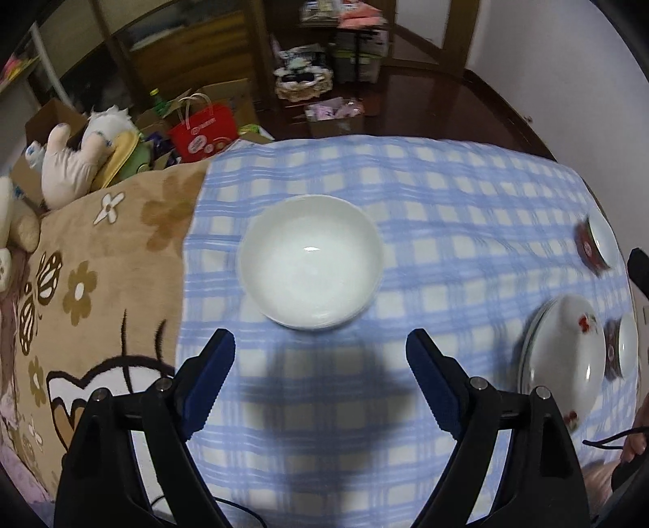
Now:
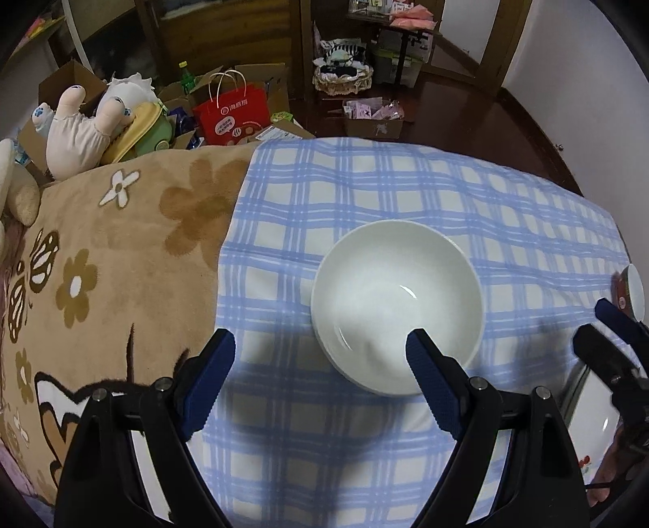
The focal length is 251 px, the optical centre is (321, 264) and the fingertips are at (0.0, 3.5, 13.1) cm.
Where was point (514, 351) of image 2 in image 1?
[446, 298]
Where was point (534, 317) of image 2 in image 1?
[464, 265]
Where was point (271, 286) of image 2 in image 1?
[221, 261]
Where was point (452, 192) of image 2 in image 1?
[373, 168]
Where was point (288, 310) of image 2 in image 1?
[232, 277]
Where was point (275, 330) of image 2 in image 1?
[224, 293]
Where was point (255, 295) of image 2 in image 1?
[210, 270]
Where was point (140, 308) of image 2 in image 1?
[129, 296]
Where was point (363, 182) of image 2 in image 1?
[294, 174]
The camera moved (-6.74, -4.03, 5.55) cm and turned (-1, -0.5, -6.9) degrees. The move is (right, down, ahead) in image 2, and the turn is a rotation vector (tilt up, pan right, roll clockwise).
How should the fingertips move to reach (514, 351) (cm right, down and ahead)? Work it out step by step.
Match in image 1: (446, 298)
Lens distortion: too large to triangulate
Depth by eye: about 18.9 cm
Right of the camera: about 19.8 cm
Down from the camera: about 8.9 cm
From the fingertips = (right, down, depth) - fingertips = (19.8, 8.9, 18.9) - (0.0, 3.5, 13.1) = (19.8, 5.4, 5.8) cm
Between the fingers? no
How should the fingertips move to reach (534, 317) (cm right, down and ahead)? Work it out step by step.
Match in image 1: (464, 265)
Lens distortion: too large to triangulate
Depth by eye: about 19.6 cm
Right of the camera: about 23.4 cm
Down from the camera: about 5.8 cm
From the fingertips = (right, down, depth) - fingertips = (23.4, 5.8, 19.6) - (0.0, 3.5, 13.1) = (23.4, 2.3, 6.5) cm
Between the fingers? no
